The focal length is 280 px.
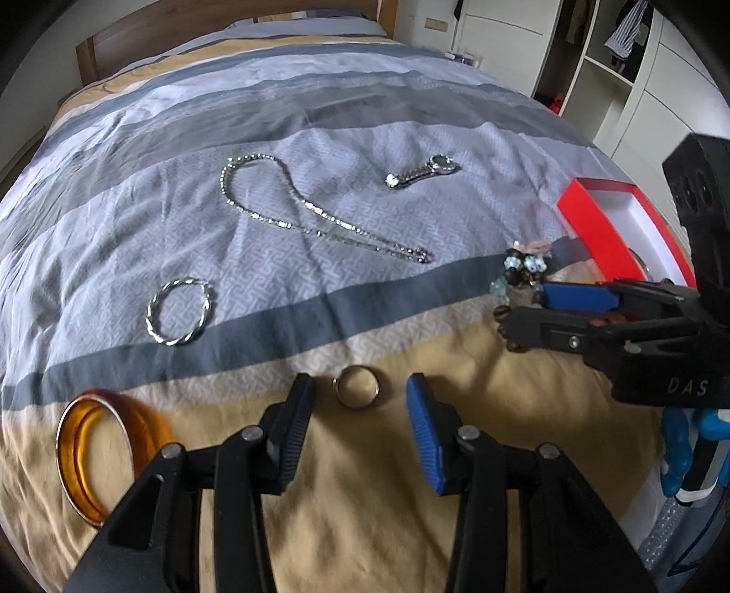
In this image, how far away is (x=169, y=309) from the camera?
0.122 metres

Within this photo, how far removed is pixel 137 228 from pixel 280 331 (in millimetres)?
143

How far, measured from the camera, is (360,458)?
103mm

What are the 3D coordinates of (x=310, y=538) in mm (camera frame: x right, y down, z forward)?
(-20, 93, 82)

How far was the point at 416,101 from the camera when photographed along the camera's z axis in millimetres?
290

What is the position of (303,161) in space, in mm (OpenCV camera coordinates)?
(-46, -116, 199)

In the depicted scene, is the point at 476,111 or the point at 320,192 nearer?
the point at 320,192

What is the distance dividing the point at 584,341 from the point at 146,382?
0.199 metres

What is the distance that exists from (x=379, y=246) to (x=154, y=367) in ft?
0.450

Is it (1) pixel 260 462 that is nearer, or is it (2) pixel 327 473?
(1) pixel 260 462

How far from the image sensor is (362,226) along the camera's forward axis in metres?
0.165

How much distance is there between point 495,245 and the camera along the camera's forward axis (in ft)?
0.549

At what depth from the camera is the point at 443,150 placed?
0.226 metres

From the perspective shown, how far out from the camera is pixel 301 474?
9.6cm

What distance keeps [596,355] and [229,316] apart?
16.8cm

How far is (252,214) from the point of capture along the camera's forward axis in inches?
6.43

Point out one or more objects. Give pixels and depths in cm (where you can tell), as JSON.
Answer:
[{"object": "twisted silver bangle", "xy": [179, 313]}, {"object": "amber bangle", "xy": [98, 452]}, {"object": "chain necklace", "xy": [292, 215]}, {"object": "bed", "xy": [365, 502], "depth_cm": 9.4}, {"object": "wristwatch", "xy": [425, 171], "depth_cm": 20.5}, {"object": "small metal ring", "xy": [356, 387]}]

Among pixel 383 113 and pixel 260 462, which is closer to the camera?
pixel 260 462
